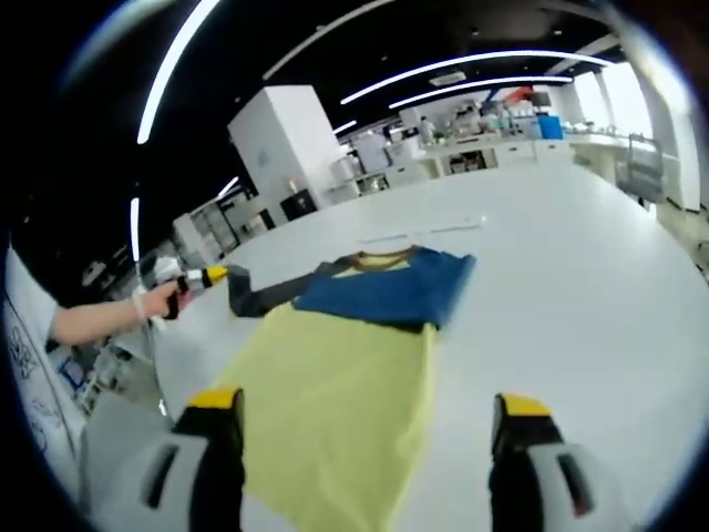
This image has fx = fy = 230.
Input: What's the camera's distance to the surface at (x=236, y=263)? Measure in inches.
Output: It's about 44.2 inches away.
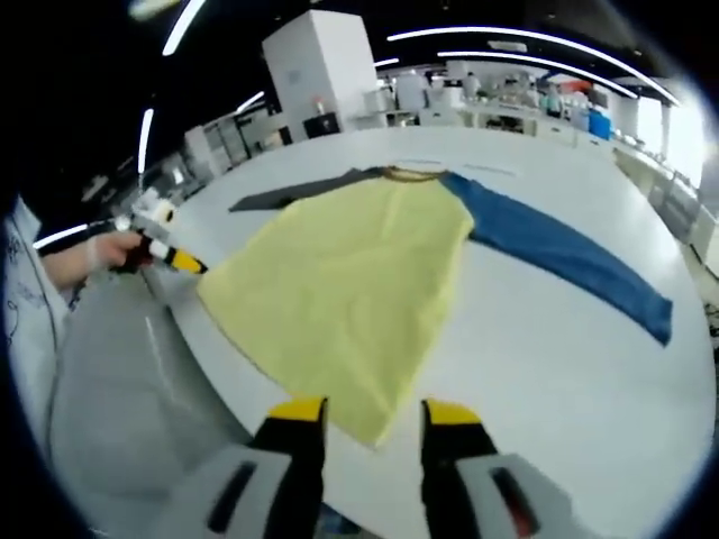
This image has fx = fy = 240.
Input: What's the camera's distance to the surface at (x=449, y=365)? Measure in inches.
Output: It's about 6.4 inches away.
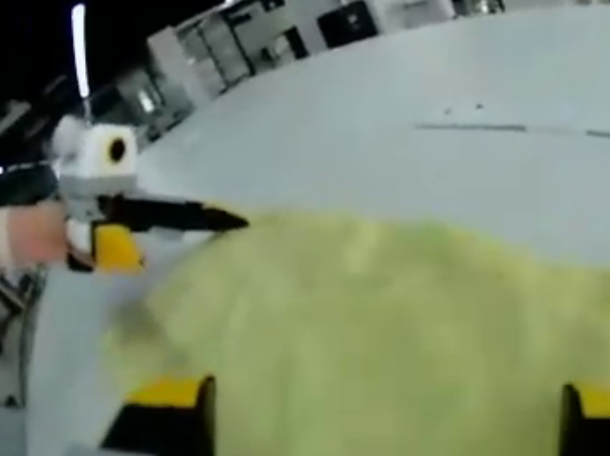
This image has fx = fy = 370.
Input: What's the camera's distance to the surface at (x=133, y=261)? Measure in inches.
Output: It's about 10.7 inches away.
